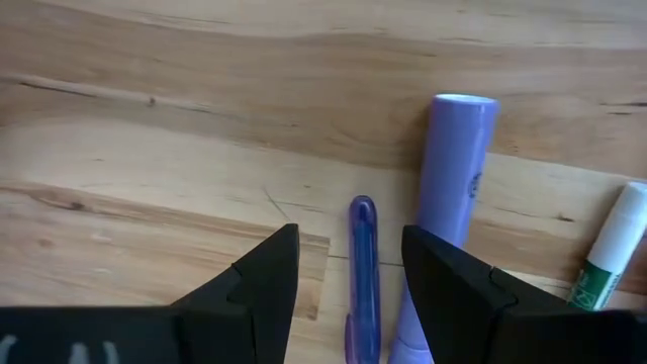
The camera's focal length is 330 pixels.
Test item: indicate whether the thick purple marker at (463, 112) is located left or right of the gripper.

Going by the photo, right.

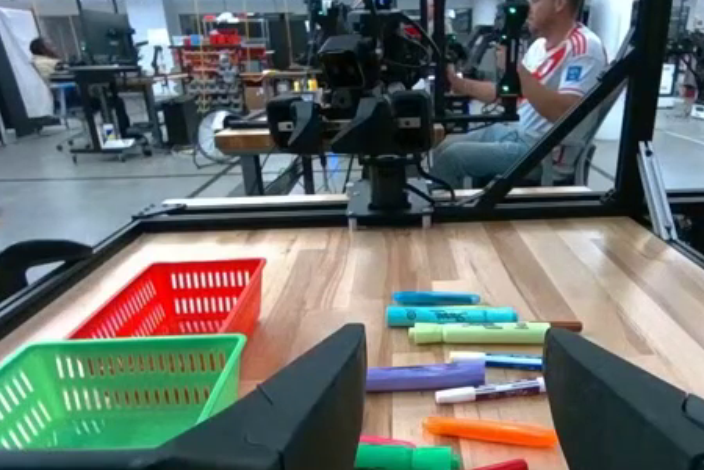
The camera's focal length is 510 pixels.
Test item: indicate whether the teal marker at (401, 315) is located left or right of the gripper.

Going by the photo, left.

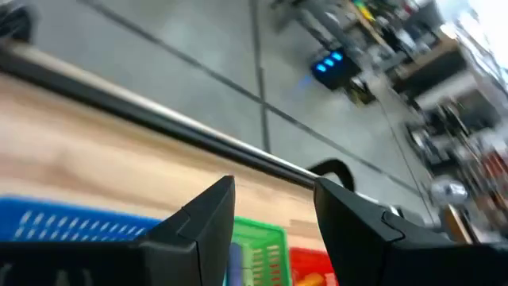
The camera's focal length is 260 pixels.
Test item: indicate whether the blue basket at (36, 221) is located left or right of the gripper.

Going by the photo, left.

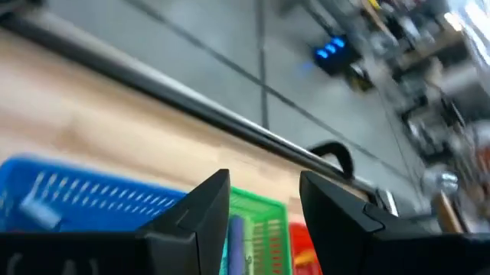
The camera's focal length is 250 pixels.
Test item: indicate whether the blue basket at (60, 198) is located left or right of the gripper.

Going by the photo, left.

